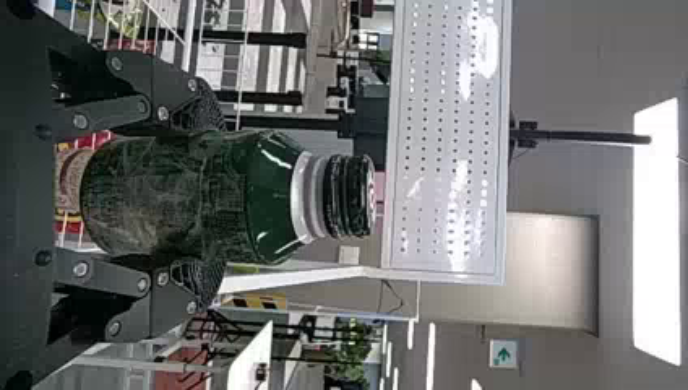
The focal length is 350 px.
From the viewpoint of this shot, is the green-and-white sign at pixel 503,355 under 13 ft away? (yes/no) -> yes
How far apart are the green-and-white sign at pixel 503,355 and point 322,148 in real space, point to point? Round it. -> around 7 ft
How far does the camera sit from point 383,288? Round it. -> around 7 ft
